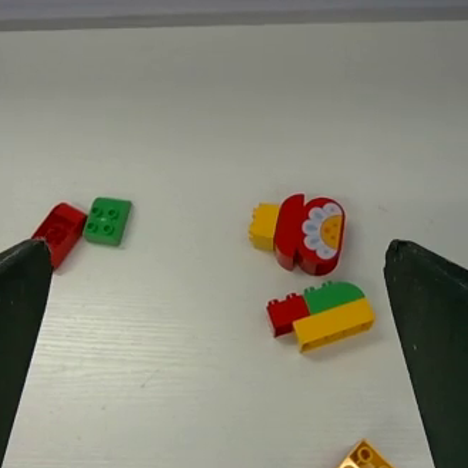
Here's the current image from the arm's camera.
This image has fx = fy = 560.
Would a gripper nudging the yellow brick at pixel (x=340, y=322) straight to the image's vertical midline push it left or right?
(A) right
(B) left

B

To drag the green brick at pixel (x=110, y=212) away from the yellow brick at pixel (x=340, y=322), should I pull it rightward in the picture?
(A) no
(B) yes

A

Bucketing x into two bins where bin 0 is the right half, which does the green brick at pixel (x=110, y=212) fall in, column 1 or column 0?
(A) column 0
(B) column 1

B

